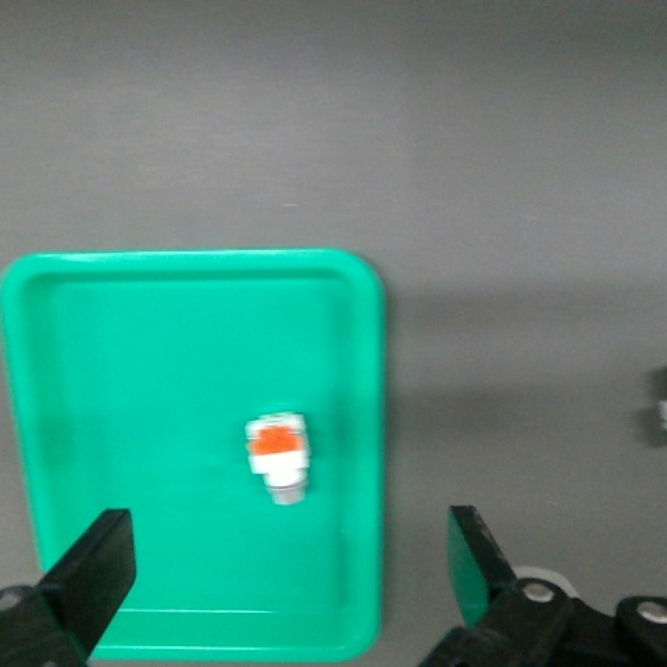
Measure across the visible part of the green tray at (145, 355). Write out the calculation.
Actual span ≈ 26.6 cm
Edges: (22, 455), (382, 455)
Span in pixels = 382 − 22 = 360 px
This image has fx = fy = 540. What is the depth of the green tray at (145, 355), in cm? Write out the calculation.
Depth = focal length × actual span ÷ span in pixels = 540 × 26.6 ÷ 360 = 39.9 cm
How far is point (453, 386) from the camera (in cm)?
40.4
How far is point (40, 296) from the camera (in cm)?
38.6
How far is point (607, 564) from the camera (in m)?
0.44
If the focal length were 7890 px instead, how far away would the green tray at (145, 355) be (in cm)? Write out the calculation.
Depth = focal length × actual span ÷ span in pixels = 7890 × 26.6 ÷ 360 = 583.0 cm
